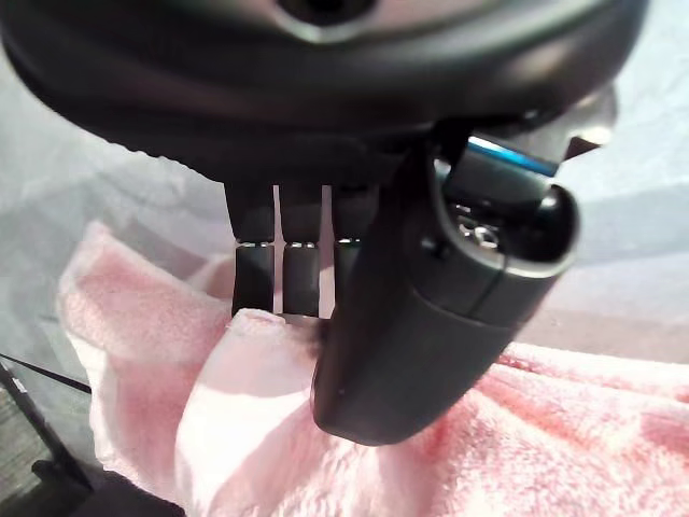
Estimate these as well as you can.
1. Is the point at x=369, y=243 out past 5 centimetres from the camera?
Yes.
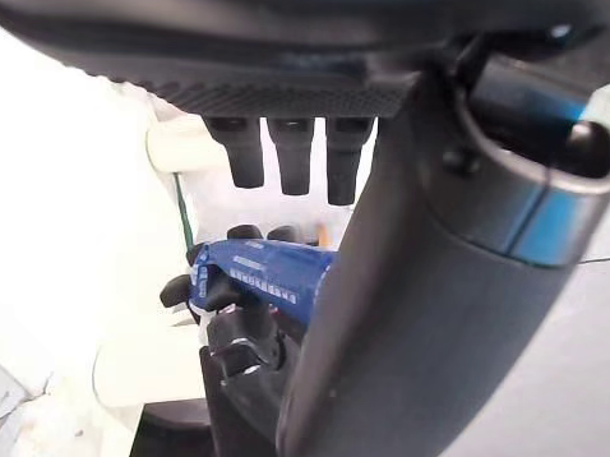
2. Is the point at x=156, y=361 out past 60 centimetres from the camera?
No.
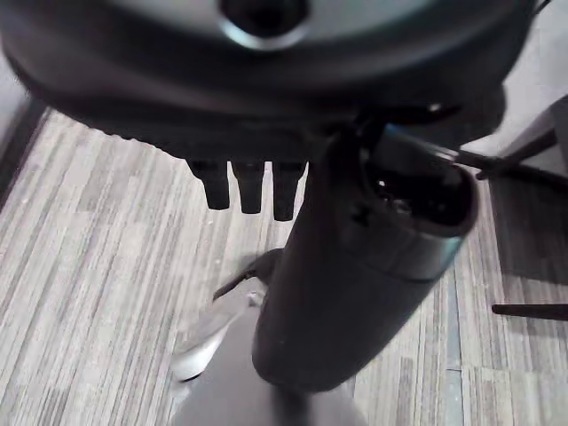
3. Is the point at x=257, y=347 out past 4 centimetres from the camera?
Yes.
